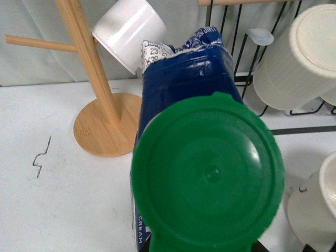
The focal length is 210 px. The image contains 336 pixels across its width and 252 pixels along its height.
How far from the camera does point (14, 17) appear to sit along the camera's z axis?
28.6 centimetres

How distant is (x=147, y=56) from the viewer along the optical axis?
8.9 centimetres

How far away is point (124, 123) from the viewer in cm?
32.5

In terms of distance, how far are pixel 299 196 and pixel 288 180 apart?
2.28 inches

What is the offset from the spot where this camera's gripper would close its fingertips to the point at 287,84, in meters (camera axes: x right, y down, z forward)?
(0.116, -0.069, 0.118)

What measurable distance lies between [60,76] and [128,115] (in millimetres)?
165

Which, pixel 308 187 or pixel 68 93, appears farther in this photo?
pixel 68 93

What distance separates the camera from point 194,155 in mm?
57

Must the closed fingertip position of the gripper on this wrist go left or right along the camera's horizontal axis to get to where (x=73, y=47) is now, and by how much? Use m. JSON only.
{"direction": "left", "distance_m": 0.109}

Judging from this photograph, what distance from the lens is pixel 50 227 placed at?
0.25m

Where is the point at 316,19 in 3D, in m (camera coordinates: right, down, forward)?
(0.137, -0.101, 0.192)

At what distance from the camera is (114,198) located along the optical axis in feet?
0.88

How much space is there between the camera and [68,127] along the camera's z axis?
0.35 meters

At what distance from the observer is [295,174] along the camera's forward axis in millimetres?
279

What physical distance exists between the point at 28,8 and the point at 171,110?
0.32 metres

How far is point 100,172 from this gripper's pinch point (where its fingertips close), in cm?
21.9

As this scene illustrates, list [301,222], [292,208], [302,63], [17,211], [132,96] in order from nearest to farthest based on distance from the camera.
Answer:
[302,63] → [301,222] → [292,208] → [17,211] → [132,96]

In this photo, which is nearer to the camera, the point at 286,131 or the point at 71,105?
the point at 286,131

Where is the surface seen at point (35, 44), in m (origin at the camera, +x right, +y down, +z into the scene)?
(-0.127, -0.081, 0.199)

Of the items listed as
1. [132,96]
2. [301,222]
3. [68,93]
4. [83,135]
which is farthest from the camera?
[68,93]

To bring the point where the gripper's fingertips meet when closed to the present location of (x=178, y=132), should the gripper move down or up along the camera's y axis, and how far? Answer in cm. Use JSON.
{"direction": "up", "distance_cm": 2.0}

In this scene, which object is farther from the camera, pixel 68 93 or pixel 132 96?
pixel 68 93

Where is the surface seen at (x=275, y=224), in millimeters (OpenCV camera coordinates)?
(125, 110, 241)

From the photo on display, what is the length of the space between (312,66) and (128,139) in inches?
9.21

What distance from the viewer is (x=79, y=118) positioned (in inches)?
13.26

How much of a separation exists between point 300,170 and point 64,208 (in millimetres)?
314

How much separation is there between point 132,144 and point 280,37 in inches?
8.72
